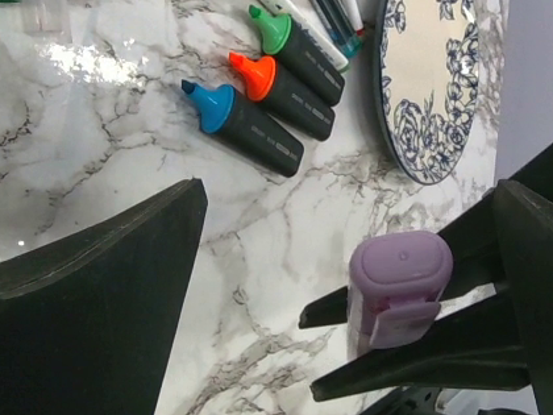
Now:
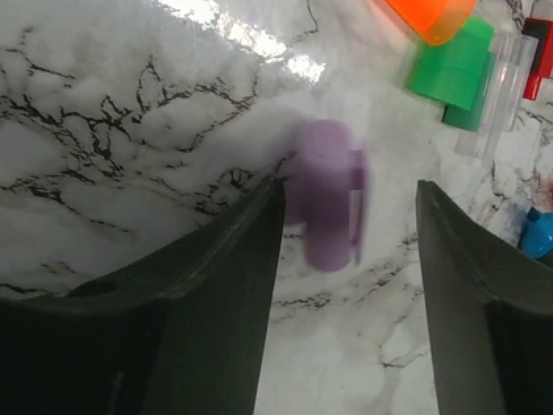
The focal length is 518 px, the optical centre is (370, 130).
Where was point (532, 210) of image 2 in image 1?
[184, 83]
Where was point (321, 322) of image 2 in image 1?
out of view
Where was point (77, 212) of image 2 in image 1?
out of view
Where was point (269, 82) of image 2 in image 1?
out of view
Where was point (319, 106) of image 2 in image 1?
out of view
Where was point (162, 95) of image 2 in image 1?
out of view
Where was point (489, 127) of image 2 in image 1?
out of view
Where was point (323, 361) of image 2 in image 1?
out of view
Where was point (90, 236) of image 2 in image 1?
out of view
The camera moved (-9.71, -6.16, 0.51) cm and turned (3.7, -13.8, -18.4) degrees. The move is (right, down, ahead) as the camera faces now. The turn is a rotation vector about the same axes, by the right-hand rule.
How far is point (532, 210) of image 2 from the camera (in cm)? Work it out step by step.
In image 1: (184, 83)
Lens distortion: small
Without the rotation = (184, 83) rotated by (-3.7, 13.8, 18.4) degrees = (332, 84)
Shift in x = 332 - 532 = -200 px
Pixels from centre = 332 - 370 = -38 px
Depth = (focal length * move right - pixels from centre * move ahead) / shift = (518 * (-9.71) - (-38) * 0.51) / (-200) = (-5029.78 - (-19.38)) / (-200) = -5010.4 / (-200) = 25.1 cm
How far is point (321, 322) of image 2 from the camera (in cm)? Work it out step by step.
In image 1: out of view, so can't triangulate
Depth ~ 18.3 cm
